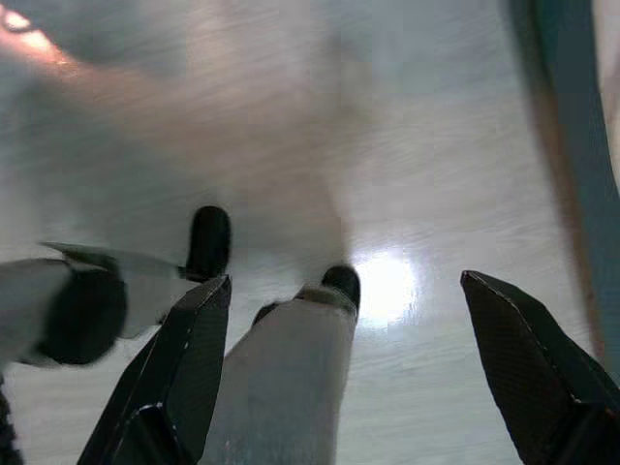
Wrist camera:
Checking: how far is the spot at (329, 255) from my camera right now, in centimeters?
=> About 64.3 centimeters
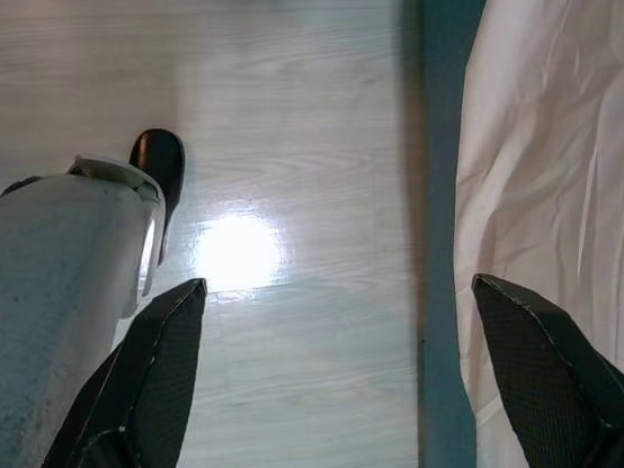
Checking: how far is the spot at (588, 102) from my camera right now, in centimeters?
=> About 30.3 centimeters
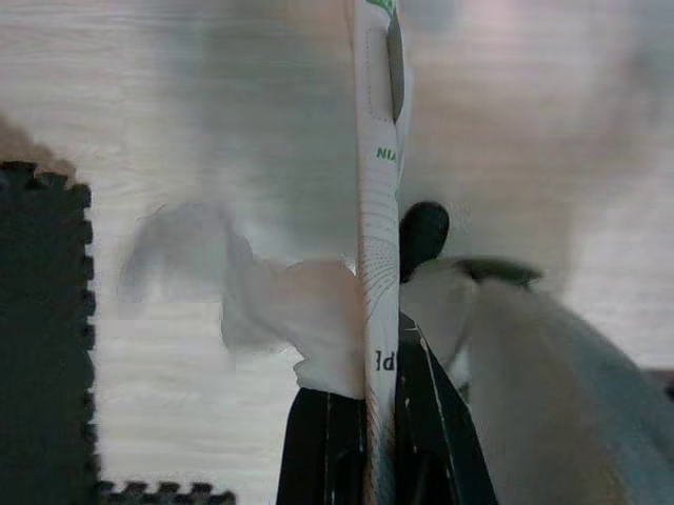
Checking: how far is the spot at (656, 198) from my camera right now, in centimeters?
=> About 60.2 centimeters
